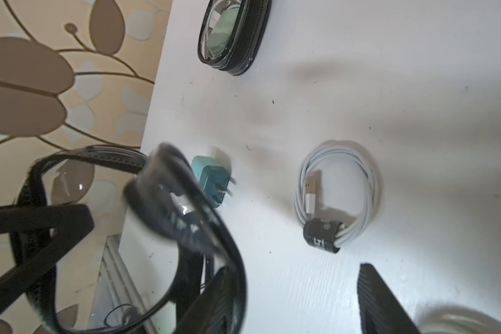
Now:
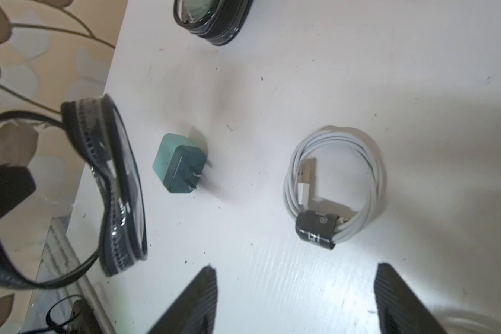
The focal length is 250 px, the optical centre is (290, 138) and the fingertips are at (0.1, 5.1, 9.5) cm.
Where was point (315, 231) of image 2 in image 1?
[319, 236]
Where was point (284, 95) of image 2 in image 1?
[291, 115]
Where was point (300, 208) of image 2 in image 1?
[308, 216]
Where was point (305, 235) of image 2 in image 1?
[311, 241]
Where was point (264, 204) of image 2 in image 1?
[279, 214]
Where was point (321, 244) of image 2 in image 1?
[326, 248]
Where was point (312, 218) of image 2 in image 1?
[316, 225]
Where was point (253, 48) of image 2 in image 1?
[265, 75]
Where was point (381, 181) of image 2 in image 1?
[376, 187]
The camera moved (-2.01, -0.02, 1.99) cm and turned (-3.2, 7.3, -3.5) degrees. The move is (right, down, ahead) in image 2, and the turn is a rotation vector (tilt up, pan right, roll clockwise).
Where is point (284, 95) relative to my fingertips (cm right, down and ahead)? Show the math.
Same point in image 1: (291, 115)
Lens distortion: small
Corrected for the turn = (291, 115) rotated by (3.2, -7.3, 3.5) degrees = (261, 100)
Disparity in x = 261 - 284 = -23 px
Pixels from centre = 261 - 290 = -29 px
Depth = (focal length × move right - pixels from centre × move ahead) / disparity = (250 × (-2.01) - (-29) × 1.99) / (-23) = (-502.5 - (-57.71)) / (-23) = -444.79 / (-23) = 19.3 cm
Right of the camera ≈ -0.5 cm
Down from the camera ≈ -3.1 cm
From the fingertips = (right, down, depth) - fingertips = (-0.5, -3.1, 19.3) - (0.1, 5.1, 9.5) = (-0.6, -8.2, 9.8) cm
Is that point where the fingertips would close? no
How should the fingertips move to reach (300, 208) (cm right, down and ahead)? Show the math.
Same point in image 1: (308, 216)
Lens distortion: small
Corrected for the turn = (308, 216) rotated by (3.2, -7.3, 3.5) degrees = (272, 201)
Disparity in x = 272 - 300 = -28 px
Pixels from centre = 272 - 290 = -18 px
Depth = (focal length × move right - pixels from centre × move ahead) / disparity = (250 × (-2.01) - (-18) × 1.99) / (-28) = (-502.5 - (-35.82)) / (-28) = -466.68 / (-28) = 16.7 cm
Right of the camera ≈ 0.7 cm
Down from the camera ≈ 4.3 cm
From the fingertips = (right, down, depth) - fingertips = (0.7, 4.3, 16.7) - (0.1, 5.1, 9.5) = (0.6, -0.8, 7.2) cm
Is that point where the fingertips would close? no
